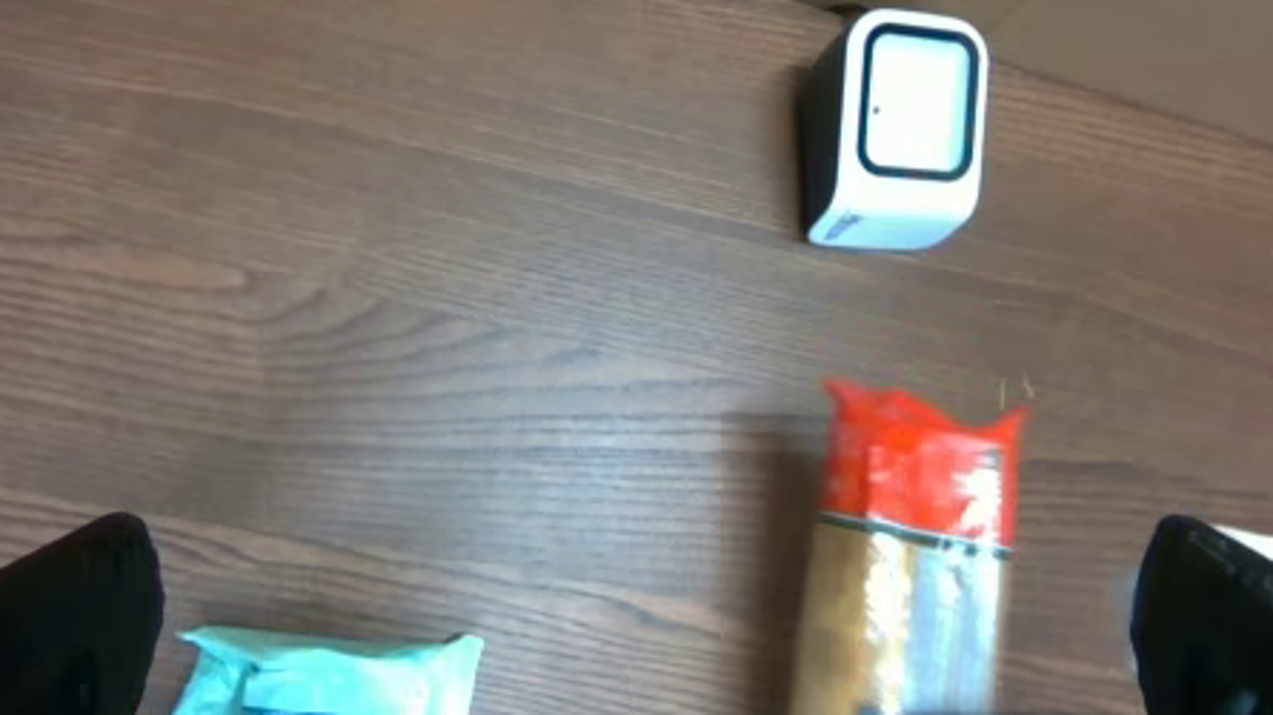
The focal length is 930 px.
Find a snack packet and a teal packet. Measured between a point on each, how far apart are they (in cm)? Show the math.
Snack packet: at (919, 504), depth ≈ 42.5 cm
Teal packet: at (290, 693), depth ≈ 40.3 cm
Offset across the image ≈ 29.2 cm
Depth offset = 42.5 - 40.3 = 2.2 cm
Straight-line distance = √(offset across the image² + depth offset²) = √(29.2² + 2.2²) = 29.3 cm
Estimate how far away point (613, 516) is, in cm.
48.7
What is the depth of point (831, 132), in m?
0.53
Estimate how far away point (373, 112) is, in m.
0.52
